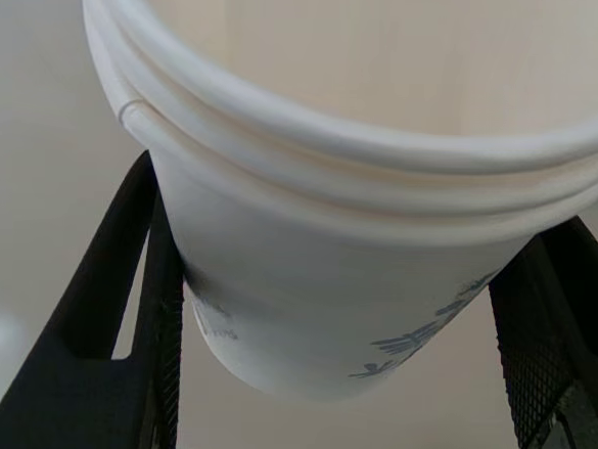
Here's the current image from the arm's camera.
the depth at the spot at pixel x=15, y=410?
80 mm
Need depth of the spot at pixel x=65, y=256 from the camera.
275 mm
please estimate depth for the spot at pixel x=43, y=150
307 mm
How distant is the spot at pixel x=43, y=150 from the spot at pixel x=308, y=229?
264 mm
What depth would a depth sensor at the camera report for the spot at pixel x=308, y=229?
75 mm
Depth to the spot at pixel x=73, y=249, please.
277 mm
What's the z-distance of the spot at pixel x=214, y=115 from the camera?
67 mm
